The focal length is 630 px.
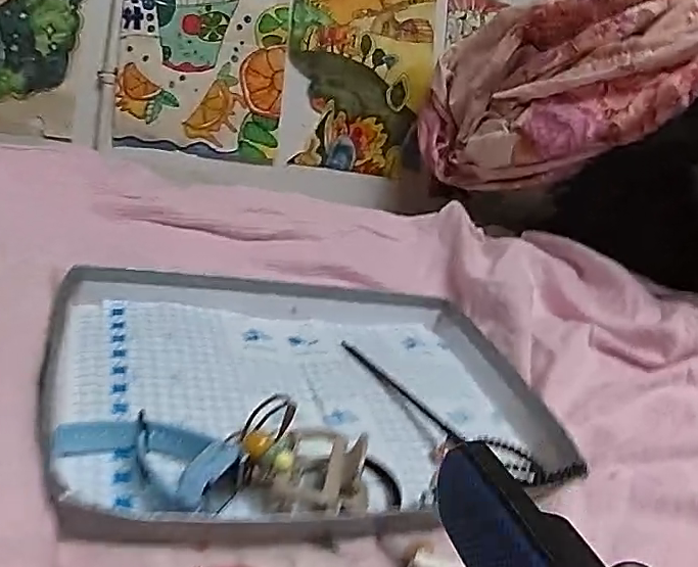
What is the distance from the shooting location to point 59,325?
1.319ft

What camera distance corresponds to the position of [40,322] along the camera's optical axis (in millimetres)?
388

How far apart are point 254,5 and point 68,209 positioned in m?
0.532

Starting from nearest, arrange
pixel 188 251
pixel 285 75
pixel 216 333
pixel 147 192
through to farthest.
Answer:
pixel 216 333
pixel 188 251
pixel 147 192
pixel 285 75

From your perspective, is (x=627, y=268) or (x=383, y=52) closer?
(x=627, y=268)

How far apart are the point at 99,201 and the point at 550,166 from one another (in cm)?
54.0

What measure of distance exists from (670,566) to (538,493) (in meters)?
0.107

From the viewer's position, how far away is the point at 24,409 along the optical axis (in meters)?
0.310

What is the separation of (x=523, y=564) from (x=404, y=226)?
0.685 metres

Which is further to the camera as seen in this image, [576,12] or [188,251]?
[576,12]

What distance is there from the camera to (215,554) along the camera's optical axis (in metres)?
0.303

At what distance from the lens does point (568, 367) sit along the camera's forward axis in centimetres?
52.3

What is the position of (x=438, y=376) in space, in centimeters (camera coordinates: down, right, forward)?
(7.8, 7.8, 53.0)

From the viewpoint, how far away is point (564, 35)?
2.470ft

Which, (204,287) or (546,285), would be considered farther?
(546,285)

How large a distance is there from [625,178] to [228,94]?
0.597 metres

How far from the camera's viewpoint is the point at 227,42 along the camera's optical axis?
913mm

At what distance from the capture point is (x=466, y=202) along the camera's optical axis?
3.222 ft

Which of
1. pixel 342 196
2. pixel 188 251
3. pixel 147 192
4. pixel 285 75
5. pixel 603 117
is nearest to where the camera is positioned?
pixel 188 251

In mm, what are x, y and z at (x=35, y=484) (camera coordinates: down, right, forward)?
(102, -149, 270)

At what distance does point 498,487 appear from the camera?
98mm

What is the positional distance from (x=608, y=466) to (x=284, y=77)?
2.487ft

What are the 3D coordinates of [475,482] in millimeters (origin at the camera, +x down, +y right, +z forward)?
(33, 23, 103)
